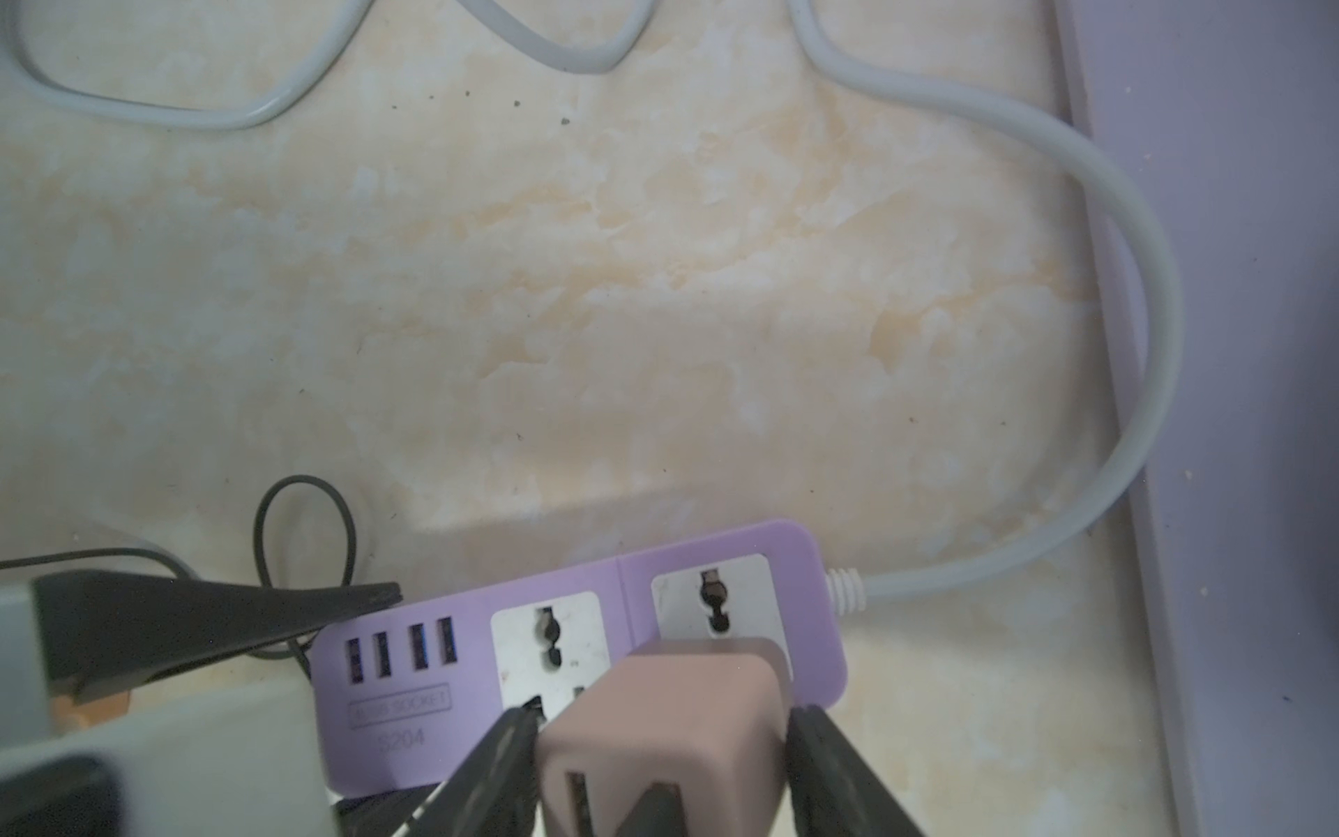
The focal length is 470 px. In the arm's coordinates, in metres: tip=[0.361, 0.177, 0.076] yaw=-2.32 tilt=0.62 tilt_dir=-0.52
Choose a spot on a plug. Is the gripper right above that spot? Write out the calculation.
Plug: at (674, 695)
Spot straight below the gripper: (666, 698)
Offset right in the picture: about 0.003 m
Offset up in the picture: about 0.004 m
Picture right, in the arm's axes = (cos(yaw), sin(yaw)) = (cos(-2.32), sin(-2.32)) = (-0.681, -0.732)
Picture up, in the arm's axes = (-sin(yaw), cos(yaw)) = (0.732, -0.681)
Move = offset right * picture right + offset up * picture up = 0.003 * (-0.681, -0.732) + 0.004 * (0.732, -0.681) = (0.001, -0.005) m
New position = tip + move = (0.361, 0.177) + (0.001, -0.005) = (0.362, 0.172) m
Distance to move = sqrt(0.001^2 + (-0.005)^2) = 0.005 m
Lined up (within 0.02 m)? 0.005 < 0.02, so yes
